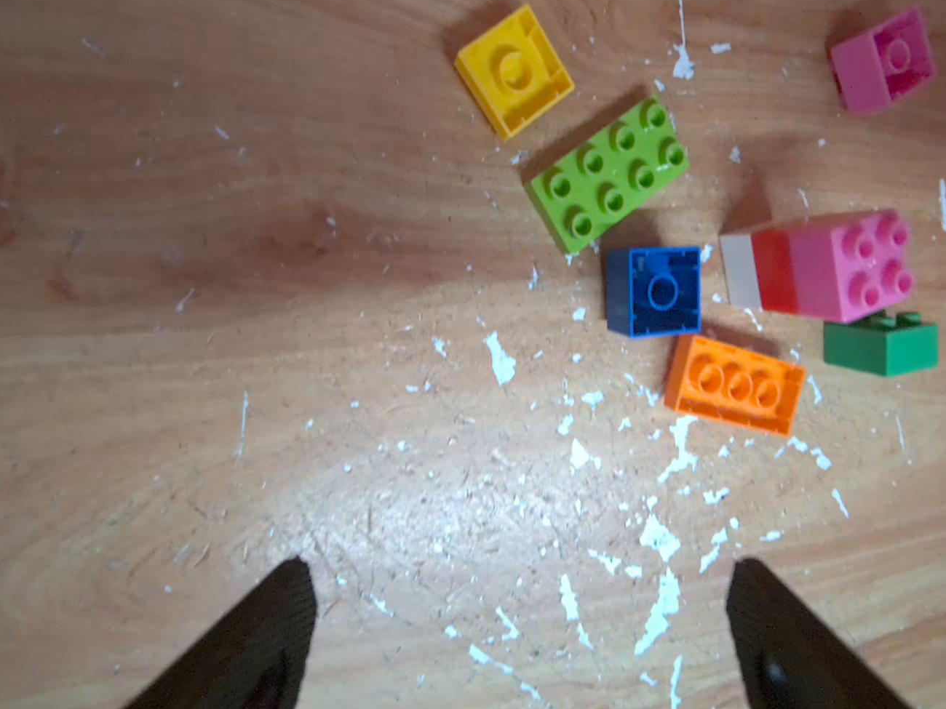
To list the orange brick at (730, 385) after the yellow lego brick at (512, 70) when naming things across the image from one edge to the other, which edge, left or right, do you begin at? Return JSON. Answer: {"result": "left"}
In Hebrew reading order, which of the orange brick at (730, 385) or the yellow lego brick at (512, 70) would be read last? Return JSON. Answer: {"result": "the yellow lego brick"}
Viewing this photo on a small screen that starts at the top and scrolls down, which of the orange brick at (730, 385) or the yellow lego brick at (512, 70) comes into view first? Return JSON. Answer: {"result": "the yellow lego brick"}
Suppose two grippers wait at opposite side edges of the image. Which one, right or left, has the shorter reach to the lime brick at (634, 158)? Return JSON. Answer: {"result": "right"}
